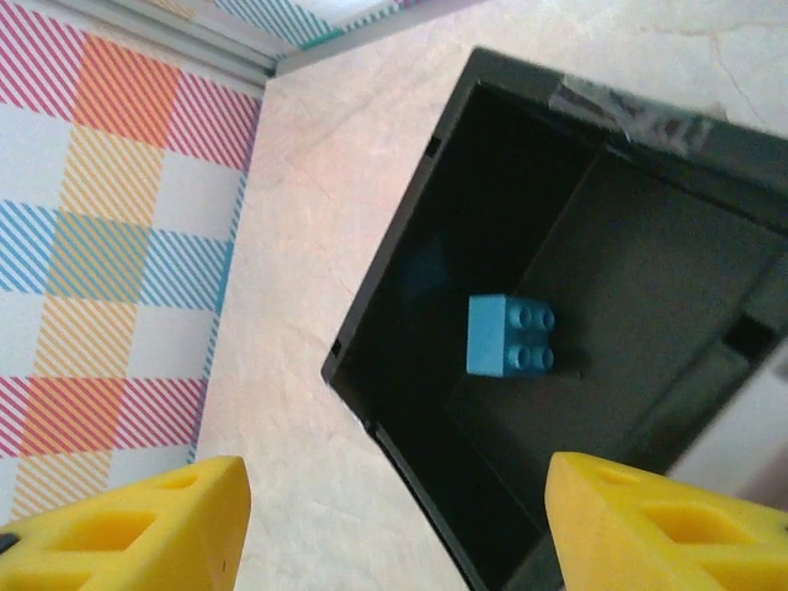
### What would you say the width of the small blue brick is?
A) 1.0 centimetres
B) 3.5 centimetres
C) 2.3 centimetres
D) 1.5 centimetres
B

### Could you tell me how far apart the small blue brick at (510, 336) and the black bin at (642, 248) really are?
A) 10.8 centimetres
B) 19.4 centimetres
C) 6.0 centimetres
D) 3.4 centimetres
C

